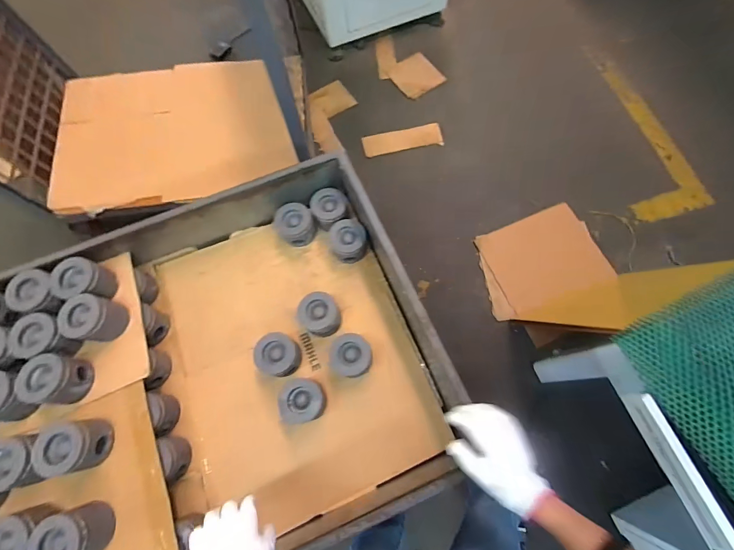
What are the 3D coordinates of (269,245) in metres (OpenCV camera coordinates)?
(-0.259, -0.079, 0.970)

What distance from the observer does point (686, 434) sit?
60.6 centimetres

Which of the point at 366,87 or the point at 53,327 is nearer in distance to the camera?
the point at 53,327

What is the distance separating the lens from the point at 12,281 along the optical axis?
2.562ft

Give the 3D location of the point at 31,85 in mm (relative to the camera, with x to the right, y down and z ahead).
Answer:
(-1322, -751, 1469)

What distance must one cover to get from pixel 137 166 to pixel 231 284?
99.7 cm

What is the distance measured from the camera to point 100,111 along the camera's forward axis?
1586 mm

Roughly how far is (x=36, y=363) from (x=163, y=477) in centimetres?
33.3

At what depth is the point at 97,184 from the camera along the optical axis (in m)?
1.500

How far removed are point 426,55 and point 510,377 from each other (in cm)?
165.0

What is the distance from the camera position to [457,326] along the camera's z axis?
1502 mm

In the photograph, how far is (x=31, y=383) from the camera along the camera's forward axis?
716 millimetres

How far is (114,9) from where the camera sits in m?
1.717

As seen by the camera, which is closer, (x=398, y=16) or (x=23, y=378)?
(x=23, y=378)

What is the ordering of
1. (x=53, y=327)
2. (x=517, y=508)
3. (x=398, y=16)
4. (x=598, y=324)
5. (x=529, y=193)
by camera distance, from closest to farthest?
(x=517, y=508)
(x=53, y=327)
(x=598, y=324)
(x=529, y=193)
(x=398, y=16)

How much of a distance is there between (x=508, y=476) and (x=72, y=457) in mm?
745

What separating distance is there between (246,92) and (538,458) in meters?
1.970

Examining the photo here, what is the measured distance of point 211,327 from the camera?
2.939ft

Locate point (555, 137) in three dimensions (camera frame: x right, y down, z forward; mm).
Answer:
(789, -576, 1429)

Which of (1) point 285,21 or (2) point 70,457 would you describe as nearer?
(2) point 70,457

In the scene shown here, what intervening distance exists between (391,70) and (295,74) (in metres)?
0.596

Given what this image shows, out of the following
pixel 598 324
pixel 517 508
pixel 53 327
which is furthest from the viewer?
pixel 598 324

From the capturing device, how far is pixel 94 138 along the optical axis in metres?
1.550
